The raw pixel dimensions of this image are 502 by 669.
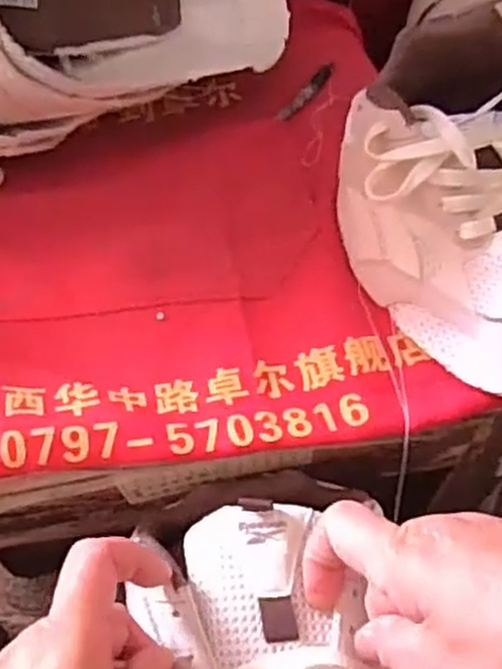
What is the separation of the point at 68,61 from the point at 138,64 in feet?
0.14

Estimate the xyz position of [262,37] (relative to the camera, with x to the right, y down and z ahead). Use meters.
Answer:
(0.007, -0.193, 0.485)

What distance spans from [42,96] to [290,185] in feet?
0.53

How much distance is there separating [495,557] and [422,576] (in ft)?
0.09

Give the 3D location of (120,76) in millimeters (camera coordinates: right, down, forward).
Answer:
(-83, -163, 464)

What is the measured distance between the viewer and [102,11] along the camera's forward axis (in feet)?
1.50

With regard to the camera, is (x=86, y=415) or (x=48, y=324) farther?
(x=48, y=324)

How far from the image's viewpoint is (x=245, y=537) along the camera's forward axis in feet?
1.14

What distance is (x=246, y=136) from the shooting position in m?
0.50

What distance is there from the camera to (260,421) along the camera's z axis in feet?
1.23

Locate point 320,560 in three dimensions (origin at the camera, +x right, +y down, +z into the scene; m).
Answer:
(0.031, 0.101, 0.329)

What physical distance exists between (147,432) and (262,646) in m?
0.11

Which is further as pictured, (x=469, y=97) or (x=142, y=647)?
(x=469, y=97)

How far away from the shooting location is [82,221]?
45.7 cm

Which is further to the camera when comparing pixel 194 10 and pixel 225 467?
pixel 194 10

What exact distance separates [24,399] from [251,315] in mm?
132

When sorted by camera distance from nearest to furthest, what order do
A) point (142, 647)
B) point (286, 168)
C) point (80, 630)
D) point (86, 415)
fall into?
point (80, 630) → point (142, 647) → point (86, 415) → point (286, 168)

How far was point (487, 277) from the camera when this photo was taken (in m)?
0.38

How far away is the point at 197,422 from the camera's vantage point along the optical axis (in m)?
0.37

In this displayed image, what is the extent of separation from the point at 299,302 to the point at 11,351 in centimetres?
16.3

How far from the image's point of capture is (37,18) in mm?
447

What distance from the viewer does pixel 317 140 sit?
1.613ft

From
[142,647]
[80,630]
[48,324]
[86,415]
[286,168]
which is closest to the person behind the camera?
[80,630]
